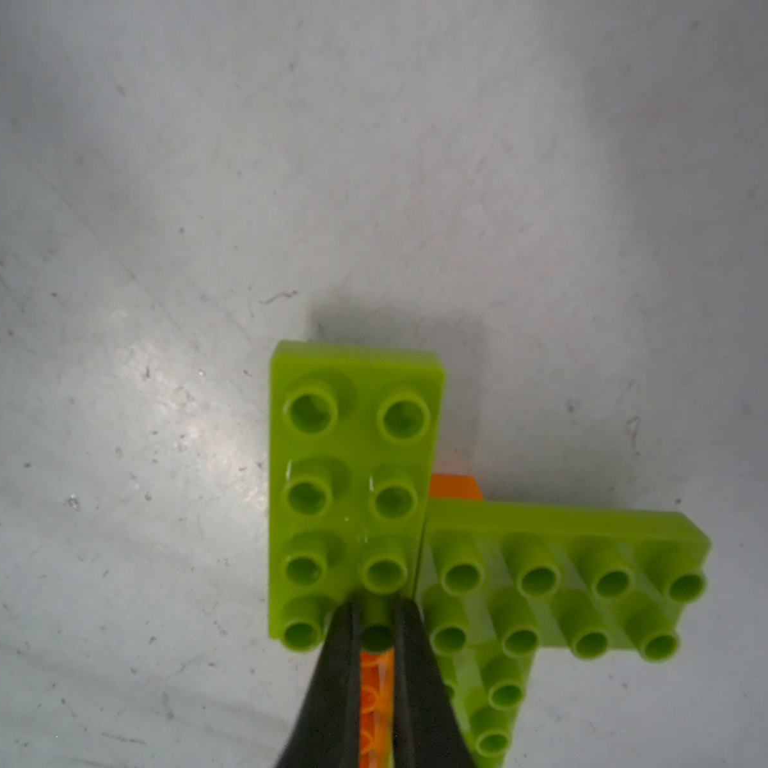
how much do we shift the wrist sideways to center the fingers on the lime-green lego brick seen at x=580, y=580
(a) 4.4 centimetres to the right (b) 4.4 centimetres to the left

a

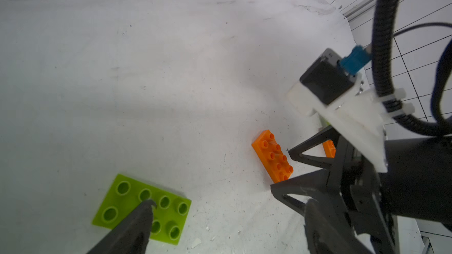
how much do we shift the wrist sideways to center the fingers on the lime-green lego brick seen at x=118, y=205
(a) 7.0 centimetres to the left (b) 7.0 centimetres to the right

a

